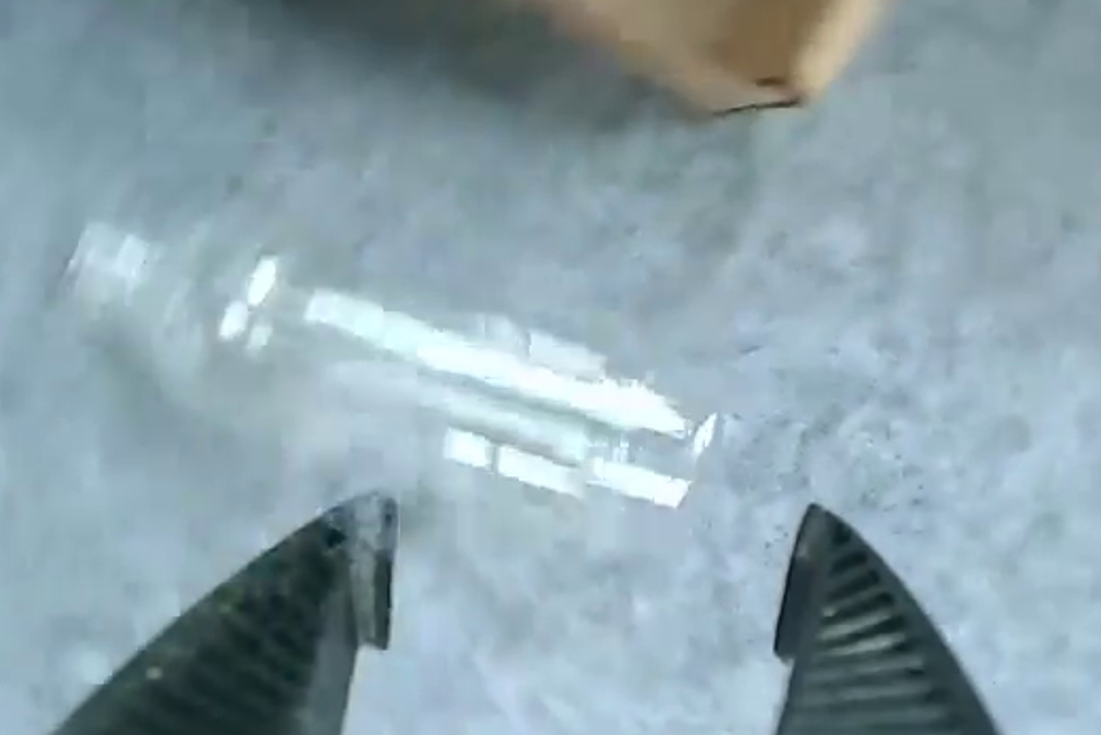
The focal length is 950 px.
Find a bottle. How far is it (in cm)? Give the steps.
Position in the image: (504, 399)
Endpoints: (68, 280), (695, 467)
Apparent span = √((695 - 68)² + (467 - 280)²) = 654 px
Actual span ≈ 13.3 cm
Distance from the camera = focal length · actual span / apparent span = 950 · 13.3 / 654 = 19.3 cm
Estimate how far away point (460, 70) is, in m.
0.187
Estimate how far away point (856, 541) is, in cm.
11.8
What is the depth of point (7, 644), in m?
0.198
